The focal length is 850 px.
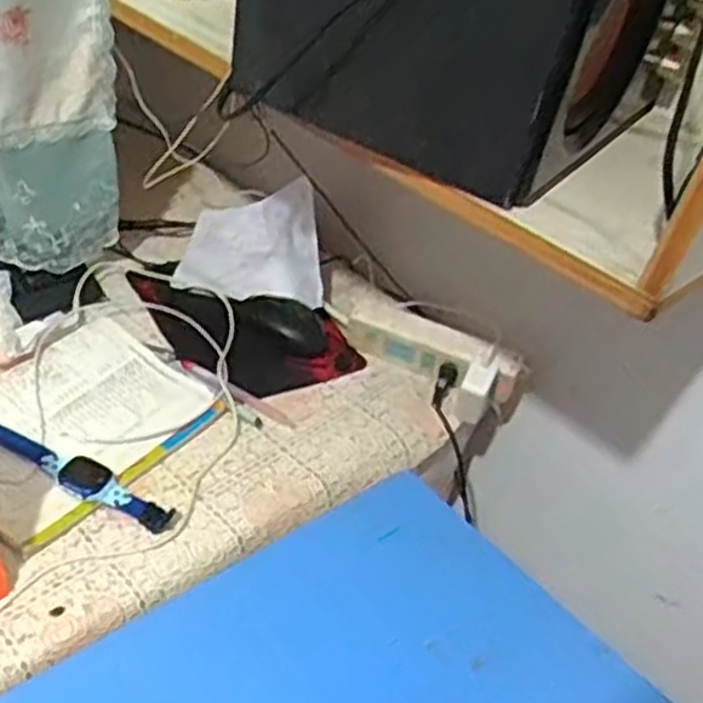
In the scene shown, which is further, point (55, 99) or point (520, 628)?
point (55, 99)

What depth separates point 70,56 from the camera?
2.790ft

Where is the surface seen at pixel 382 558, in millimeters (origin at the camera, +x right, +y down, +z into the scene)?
(27, 186, 755)

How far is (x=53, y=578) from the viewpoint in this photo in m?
0.676

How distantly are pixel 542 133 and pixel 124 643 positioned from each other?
487mm

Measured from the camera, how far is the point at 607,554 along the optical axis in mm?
1020

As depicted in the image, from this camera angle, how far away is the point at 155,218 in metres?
1.136

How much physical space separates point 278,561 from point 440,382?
0.297m

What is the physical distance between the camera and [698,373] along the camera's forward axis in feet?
3.049

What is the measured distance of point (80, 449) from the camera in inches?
30.76

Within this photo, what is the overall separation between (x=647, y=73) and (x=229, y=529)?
1.686 ft

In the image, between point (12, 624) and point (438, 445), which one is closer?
point (12, 624)

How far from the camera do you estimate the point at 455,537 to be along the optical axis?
2.506 feet

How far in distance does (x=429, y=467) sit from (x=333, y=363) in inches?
6.18

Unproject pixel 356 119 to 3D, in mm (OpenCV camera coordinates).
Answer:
(1, -166, 651)

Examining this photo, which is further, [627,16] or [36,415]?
[36,415]

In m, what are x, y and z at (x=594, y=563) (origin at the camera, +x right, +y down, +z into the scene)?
(0.286, 0.256, 1.040)

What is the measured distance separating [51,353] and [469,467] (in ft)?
1.862

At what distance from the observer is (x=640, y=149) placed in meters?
0.726

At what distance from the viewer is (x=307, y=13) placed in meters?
0.631

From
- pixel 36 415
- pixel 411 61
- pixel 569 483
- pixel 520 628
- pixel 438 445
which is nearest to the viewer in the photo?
pixel 411 61

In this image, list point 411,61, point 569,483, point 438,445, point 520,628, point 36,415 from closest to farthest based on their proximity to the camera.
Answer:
point 411,61, point 520,628, point 36,415, point 438,445, point 569,483

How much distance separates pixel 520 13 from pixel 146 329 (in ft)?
1.779
